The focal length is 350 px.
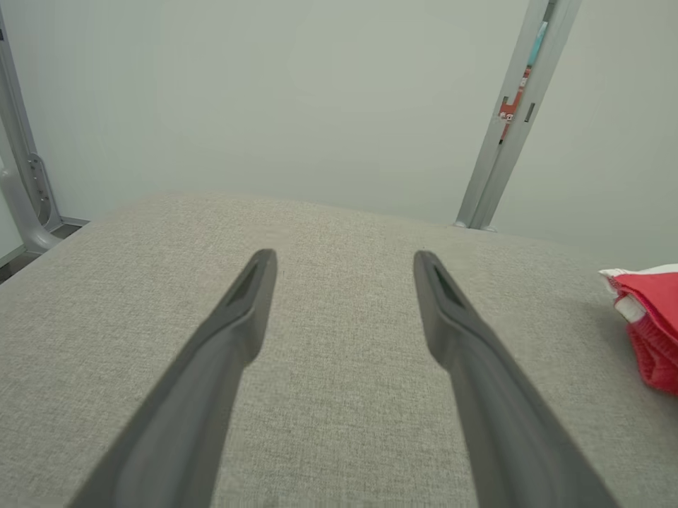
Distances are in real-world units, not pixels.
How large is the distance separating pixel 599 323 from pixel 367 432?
0.238 metres

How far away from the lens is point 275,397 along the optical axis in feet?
0.682

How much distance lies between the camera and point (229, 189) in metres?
0.764

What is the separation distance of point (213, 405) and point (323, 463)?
0.470 feet

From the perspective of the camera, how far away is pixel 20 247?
28.18 inches

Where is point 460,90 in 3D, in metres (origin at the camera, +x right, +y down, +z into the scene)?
(0.222, -0.298, 0.618)

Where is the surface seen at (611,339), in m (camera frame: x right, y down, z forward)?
(0.226, 0.071, 0.285)

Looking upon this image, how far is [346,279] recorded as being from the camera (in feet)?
1.008

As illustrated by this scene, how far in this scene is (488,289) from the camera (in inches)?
12.67

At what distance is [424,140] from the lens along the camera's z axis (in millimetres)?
670

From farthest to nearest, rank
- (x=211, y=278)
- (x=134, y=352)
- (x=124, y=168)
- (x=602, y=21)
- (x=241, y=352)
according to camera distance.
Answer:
(x=124, y=168)
(x=602, y=21)
(x=211, y=278)
(x=134, y=352)
(x=241, y=352)

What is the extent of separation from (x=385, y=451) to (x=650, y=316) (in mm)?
216

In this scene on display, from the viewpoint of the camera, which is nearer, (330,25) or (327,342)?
(327,342)

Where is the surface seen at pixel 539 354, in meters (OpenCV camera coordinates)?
(0.150, 0.075, 0.260)

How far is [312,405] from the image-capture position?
207 millimetres

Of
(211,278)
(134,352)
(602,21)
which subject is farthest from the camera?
(602,21)

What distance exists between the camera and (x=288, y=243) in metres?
0.346

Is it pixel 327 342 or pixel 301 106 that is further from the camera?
pixel 301 106

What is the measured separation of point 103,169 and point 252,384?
0.787 meters

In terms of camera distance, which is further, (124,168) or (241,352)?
(124,168)

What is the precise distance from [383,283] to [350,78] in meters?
0.471

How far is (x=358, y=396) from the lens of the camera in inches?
8.45

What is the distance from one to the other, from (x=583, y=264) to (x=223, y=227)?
408mm
